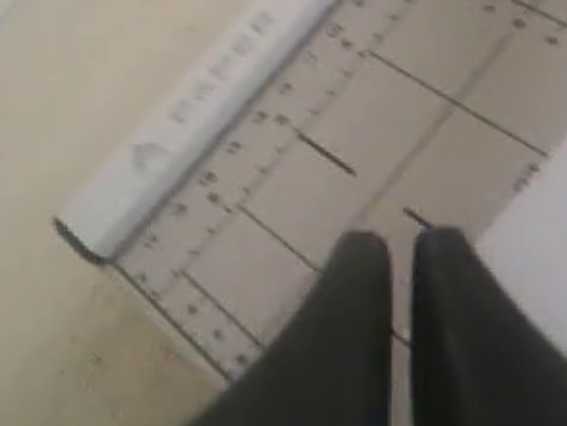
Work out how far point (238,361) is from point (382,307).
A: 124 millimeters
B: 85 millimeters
A
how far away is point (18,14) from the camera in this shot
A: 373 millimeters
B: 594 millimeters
A
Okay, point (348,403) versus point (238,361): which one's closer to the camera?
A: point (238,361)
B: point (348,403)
B
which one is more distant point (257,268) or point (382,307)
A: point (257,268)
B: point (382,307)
A
